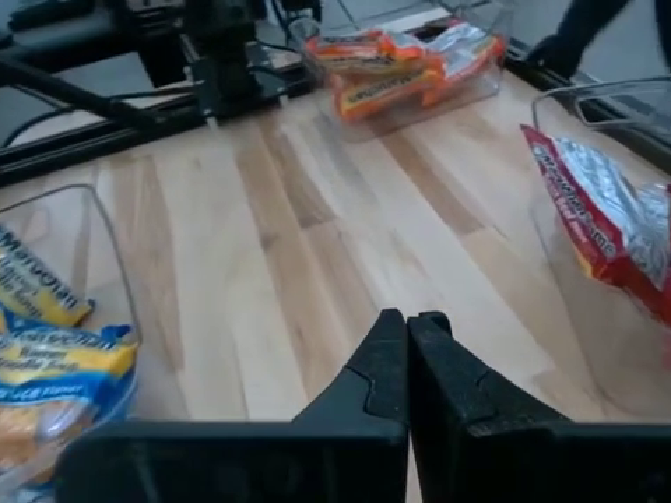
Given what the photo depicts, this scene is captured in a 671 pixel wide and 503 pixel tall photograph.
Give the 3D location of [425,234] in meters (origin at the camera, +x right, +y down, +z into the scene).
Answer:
(0.086, -0.016, 0.428)

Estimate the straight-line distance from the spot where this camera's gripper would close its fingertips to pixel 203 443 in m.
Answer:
0.078

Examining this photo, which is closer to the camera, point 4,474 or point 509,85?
point 4,474

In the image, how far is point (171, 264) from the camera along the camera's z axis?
463 mm

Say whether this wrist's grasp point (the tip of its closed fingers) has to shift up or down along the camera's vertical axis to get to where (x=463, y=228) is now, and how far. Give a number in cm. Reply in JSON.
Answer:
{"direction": "up", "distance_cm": 4.1}

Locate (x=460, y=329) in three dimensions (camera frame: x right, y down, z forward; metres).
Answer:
(0.098, 0.061, 0.347)

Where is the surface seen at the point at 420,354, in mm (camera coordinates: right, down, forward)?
(15, 18, 80)

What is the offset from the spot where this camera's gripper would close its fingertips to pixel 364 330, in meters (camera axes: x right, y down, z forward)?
(0.008, 0.044, 0.255)

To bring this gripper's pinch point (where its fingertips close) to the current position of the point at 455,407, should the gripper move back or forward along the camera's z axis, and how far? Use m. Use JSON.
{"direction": "back", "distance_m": 0.047}

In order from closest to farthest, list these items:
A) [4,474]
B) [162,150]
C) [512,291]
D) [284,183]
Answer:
1. [4,474]
2. [512,291]
3. [284,183]
4. [162,150]

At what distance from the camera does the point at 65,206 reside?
579 millimetres

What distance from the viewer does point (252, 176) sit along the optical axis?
1.802ft

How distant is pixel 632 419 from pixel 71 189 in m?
0.651

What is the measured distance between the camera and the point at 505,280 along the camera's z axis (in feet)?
1.219

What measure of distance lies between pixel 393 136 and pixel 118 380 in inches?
15.79

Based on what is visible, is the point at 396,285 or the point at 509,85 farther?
the point at 509,85

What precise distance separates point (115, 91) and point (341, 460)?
1.009 meters

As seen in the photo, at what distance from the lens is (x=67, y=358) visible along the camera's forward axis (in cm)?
31.4

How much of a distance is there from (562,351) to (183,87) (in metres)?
0.686

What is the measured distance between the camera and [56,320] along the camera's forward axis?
15.36 inches

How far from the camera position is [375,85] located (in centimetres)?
55.0

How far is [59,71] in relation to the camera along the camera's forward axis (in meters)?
0.930

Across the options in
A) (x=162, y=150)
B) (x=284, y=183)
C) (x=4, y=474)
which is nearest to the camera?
(x=4, y=474)

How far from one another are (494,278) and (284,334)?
182 millimetres

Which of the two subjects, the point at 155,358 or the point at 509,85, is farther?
the point at 509,85

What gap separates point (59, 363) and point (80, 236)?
25.4 cm

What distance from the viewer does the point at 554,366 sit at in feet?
1.016
